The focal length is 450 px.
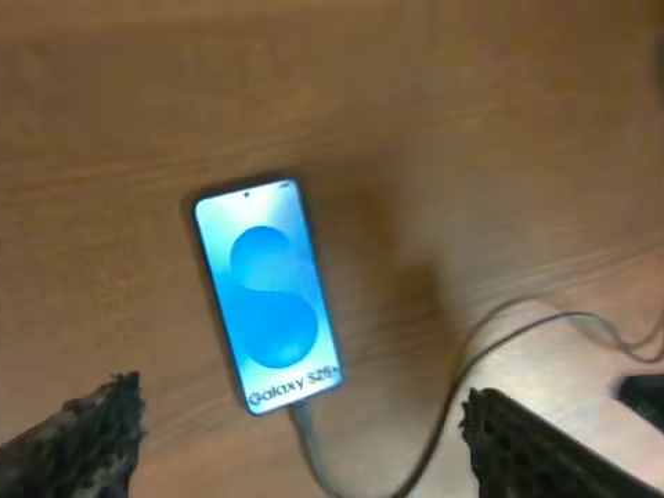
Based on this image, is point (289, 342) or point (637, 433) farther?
point (637, 433)

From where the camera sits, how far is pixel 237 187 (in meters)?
0.307

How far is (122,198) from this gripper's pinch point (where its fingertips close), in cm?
23.5

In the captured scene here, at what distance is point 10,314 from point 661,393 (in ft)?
1.304

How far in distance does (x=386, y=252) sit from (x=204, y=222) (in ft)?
0.466

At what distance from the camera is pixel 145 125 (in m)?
0.283

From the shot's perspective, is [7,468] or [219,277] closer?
[7,468]

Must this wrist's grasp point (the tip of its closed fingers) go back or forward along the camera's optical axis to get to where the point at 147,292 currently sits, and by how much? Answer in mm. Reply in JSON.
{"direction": "forward", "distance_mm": 195}

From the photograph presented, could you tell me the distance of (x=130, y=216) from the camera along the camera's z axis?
0.283 m

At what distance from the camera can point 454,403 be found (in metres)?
0.388

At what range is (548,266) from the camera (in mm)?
417

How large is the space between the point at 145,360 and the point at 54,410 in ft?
0.202

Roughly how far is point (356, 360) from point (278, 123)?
18.7cm

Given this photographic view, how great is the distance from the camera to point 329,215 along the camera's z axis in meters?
0.334

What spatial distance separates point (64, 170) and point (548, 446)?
28.9cm

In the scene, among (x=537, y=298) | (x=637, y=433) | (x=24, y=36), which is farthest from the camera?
(x=637, y=433)

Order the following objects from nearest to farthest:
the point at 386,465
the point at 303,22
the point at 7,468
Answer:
the point at 7,468 → the point at 303,22 → the point at 386,465

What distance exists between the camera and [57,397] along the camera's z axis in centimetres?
27.4

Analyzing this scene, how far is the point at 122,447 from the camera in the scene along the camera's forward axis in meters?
0.091

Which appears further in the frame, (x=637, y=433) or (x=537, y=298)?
(x=637, y=433)

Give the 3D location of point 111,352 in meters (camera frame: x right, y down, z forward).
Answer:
(-0.143, 0.067, 0.284)

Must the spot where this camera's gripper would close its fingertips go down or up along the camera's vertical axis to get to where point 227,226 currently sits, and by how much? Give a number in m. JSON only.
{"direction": "up", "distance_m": 0.049}

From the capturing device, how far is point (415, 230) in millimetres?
362

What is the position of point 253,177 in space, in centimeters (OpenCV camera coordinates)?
(-5.5, -5.0, 31.1)

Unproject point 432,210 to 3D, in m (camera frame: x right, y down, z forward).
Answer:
(0.080, -0.031, 0.367)

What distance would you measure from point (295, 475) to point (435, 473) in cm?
12.7

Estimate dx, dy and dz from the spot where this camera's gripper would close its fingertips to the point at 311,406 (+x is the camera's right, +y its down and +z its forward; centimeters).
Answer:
(-1.0, 8.5, 24.4)
